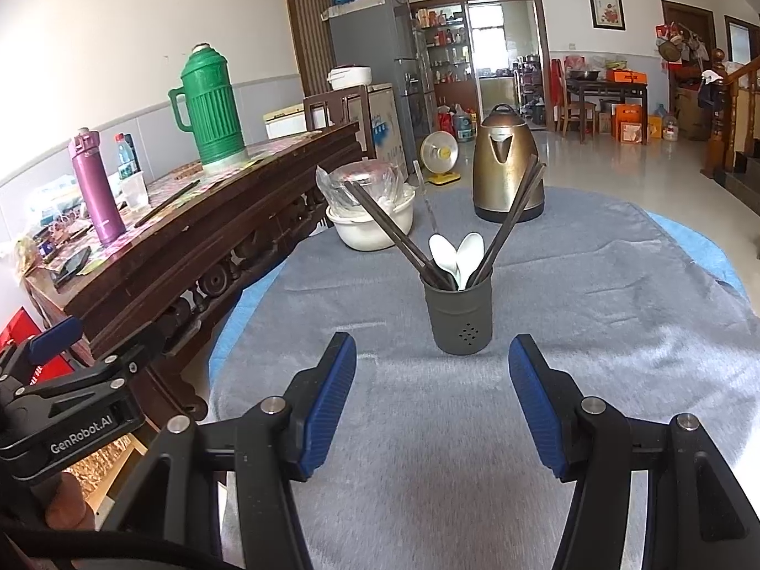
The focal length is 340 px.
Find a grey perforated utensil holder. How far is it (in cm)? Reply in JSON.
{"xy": [458, 314], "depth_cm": 36.9}
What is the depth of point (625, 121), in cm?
349.4
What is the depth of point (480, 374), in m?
0.37
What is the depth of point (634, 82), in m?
3.12
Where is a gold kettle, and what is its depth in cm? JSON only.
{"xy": [505, 140], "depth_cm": 62.1}
